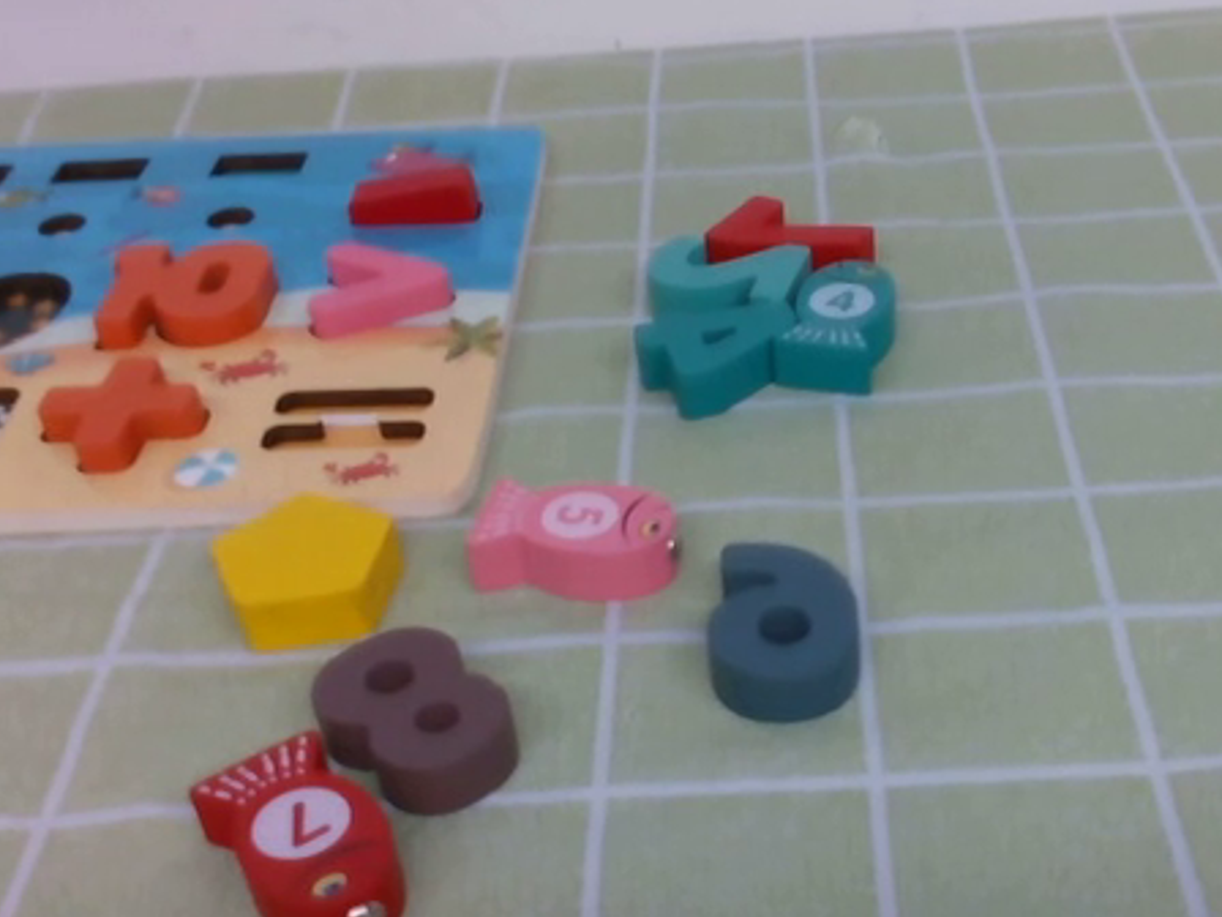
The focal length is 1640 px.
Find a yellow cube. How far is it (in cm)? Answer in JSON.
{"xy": [309, 574], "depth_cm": 37.7}
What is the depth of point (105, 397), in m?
0.432
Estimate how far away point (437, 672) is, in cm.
35.3
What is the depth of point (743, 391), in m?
0.449
